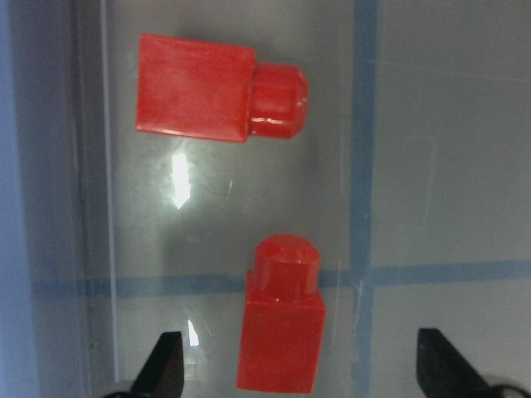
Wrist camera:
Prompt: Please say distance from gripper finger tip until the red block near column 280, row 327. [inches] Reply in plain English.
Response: From the fingertips, the distance to the red block near column 280, row 327 comes to 0.7 inches.

